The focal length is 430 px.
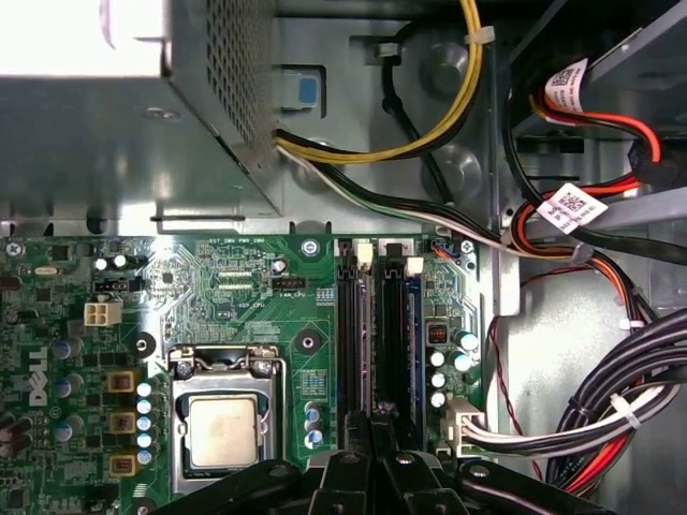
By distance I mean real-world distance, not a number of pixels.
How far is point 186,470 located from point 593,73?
223 millimetres

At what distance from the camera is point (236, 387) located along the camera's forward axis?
0.618 feet

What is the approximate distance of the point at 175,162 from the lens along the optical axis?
3.86 inches

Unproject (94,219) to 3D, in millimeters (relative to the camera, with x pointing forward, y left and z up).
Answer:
(199, 116, 21)

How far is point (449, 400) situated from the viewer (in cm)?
18.8

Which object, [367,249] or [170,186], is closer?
[170,186]

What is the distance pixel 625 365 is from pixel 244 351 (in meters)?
0.151

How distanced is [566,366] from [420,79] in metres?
0.163

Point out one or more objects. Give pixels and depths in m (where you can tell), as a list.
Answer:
- cables [646,361]
- processor [223,426]: 0.187 m
- metal box [106,138]: 0.080 m

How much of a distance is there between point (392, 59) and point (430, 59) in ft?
0.066

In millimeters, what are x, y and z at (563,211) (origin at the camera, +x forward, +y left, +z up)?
(132, -69, 16)

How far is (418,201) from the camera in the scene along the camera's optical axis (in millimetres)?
197

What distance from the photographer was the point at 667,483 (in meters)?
0.221

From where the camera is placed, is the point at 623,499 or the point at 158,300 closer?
the point at 158,300

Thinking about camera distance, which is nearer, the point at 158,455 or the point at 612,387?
the point at 612,387

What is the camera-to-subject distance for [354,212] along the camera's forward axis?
207mm

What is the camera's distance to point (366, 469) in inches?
3.73

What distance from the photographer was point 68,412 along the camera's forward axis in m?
0.190
